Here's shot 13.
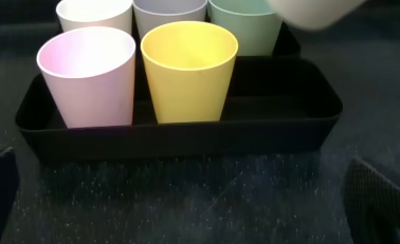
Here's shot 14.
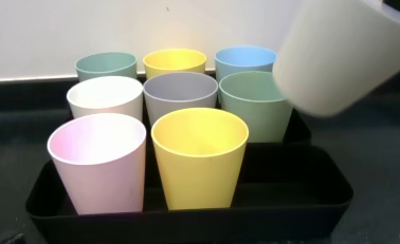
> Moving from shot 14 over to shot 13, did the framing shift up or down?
down
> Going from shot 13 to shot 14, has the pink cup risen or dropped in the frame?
dropped
